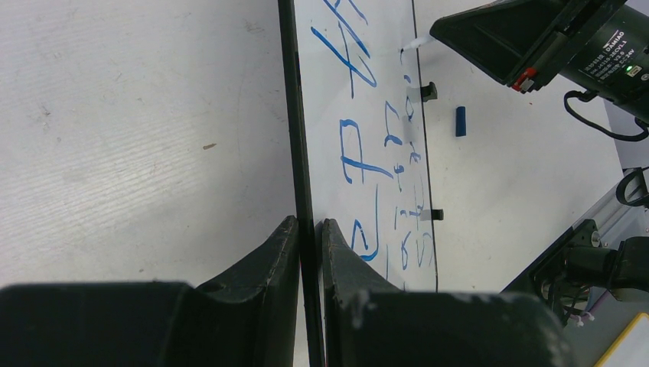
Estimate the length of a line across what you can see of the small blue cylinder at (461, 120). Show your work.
True span: about 4.1 cm
Opposite edges: (461, 106), (461, 136)
Span in pixels = 136 - 106 = 30 px
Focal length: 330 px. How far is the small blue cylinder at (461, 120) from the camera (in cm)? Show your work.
Depth = focal length * true span / span in pixels = 330 * 4.1 / 30 = 45.1 cm
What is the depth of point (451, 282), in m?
0.44
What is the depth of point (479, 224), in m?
0.47
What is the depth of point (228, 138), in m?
0.32
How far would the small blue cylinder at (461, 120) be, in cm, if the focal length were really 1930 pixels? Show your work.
Depth = focal length * true span / span in pixels = 1930 * 4.1 / 30 = 263.8 cm
